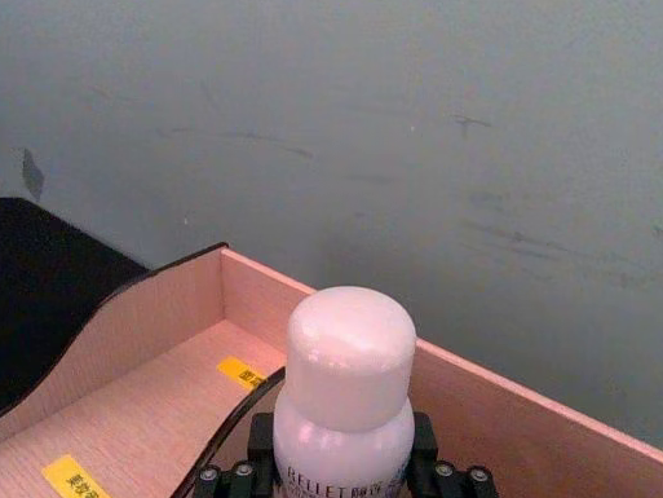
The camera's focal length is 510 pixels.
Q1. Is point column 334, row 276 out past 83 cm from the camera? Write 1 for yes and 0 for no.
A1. 0

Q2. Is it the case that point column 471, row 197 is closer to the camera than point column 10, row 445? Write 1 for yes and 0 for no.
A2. 0

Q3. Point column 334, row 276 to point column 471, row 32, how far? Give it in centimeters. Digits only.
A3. 19.8

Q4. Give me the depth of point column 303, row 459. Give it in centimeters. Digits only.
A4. 13.0

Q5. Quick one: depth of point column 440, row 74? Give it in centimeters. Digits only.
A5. 29.2

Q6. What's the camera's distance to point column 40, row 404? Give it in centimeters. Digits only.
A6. 25.4

